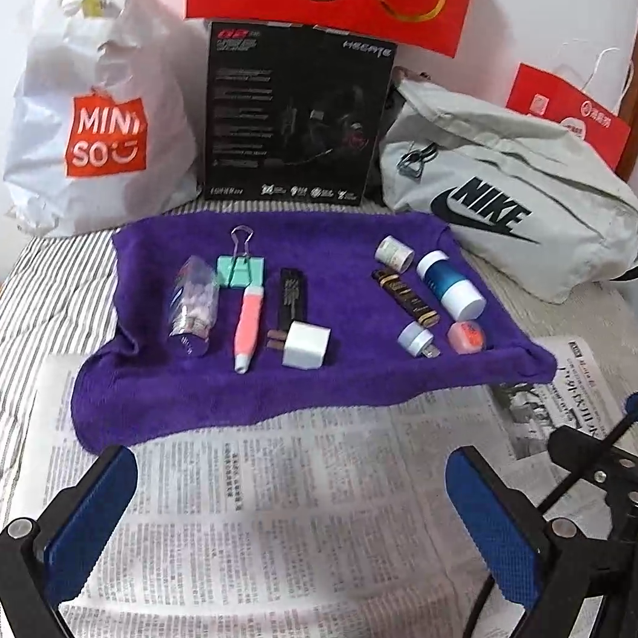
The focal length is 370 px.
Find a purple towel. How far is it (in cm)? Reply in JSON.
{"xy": [346, 381], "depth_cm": 24.5}
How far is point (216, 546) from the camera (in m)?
0.190
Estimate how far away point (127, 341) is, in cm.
24.3
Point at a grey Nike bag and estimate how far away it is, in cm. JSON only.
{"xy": [508, 195], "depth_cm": 35.8}
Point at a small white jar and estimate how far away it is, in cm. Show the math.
Pixel: (393, 252)
Endpoints: (379, 244), (410, 265)
Apparent size = sqrt((410 - 379)^2 + (265 - 244)^2) = 37 px
Actual size: about 3.8 cm
Distance from the camera = focal length * actual size / apparent size = 370 * 3.8 / 37 = 38.0 cm
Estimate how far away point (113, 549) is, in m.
0.177
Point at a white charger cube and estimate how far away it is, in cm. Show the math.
Pixel: (307, 346)
Endpoints: (285, 342), (326, 351)
Apparent size = sqrt((326 - 285)^2 + (351 - 342)^2) = 42 px
Actual size: about 2.9 cm
Distance from the camera = focal length * actual size / apparent size = 370 * 2.9 / 42 = 25.5 cm
